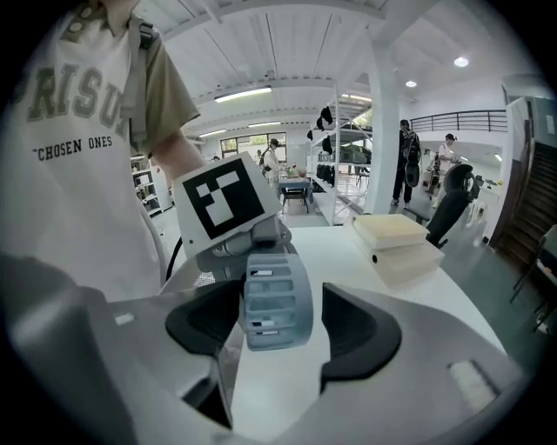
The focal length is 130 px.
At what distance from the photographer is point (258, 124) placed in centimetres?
435.1

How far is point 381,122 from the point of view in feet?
3.321

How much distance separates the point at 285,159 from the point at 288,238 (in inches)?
221.51

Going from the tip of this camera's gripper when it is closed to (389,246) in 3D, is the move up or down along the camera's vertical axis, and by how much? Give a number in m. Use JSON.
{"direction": "down", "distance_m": 0.026}

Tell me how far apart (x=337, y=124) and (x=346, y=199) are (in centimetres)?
183.2

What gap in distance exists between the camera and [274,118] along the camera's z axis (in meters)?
4.163

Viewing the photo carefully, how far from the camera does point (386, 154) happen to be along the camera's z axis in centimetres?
114.2

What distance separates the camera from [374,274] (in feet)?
1.003

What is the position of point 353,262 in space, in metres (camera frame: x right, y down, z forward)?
(0.216, 0.136, 0.357)

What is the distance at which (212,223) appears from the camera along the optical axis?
0.319 feet

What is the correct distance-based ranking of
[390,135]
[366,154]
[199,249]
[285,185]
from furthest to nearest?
[285,185] → [366,154] → [390,135] → [199,249]

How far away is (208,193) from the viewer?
3.75 inches

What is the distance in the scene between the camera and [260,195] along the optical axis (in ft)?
0.358

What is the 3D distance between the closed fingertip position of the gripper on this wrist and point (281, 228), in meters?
0.054

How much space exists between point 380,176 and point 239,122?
16.429 ft

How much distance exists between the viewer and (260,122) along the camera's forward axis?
4.285 m

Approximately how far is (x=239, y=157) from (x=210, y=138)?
649.1 centimetres

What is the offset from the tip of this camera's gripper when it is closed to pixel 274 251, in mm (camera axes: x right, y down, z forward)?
(-1, -18, 28)

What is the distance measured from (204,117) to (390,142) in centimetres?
518.1

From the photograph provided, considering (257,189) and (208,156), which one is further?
(208,156)

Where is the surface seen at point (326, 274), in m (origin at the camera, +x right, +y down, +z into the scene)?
(0.122, 0.154, 0.333)

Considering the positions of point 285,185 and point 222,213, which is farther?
point 285,185

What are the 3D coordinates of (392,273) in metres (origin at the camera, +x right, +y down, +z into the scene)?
(0.263, 0.133, 0.246)

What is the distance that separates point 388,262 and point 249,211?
1.157 ft

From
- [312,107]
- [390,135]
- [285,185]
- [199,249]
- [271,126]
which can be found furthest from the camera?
[271,126]

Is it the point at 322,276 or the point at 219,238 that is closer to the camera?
the point at 219,238

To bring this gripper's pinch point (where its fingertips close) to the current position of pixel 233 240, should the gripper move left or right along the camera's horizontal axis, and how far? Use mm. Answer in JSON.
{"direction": "left", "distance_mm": 38}
